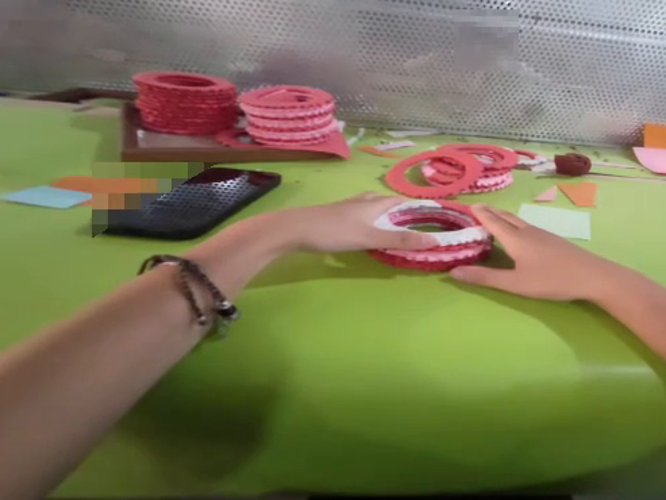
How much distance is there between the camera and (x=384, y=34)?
963 mm

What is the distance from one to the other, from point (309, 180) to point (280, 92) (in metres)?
0.206

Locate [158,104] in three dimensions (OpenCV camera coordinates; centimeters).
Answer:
(-21.2, -25.3, 63.3)

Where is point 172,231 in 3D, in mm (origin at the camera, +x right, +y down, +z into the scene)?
(-118, -24, 410)

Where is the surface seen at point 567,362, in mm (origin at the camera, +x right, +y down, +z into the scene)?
(137, 93, 244)

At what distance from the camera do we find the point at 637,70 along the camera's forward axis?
26.69 inches

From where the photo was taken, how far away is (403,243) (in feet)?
1.026

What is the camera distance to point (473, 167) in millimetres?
478

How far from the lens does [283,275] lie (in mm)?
340

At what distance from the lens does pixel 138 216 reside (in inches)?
16.41

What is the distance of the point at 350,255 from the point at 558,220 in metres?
0.225

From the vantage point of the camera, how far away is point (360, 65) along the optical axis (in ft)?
3.496

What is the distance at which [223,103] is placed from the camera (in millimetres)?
641

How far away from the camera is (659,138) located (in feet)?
2.064
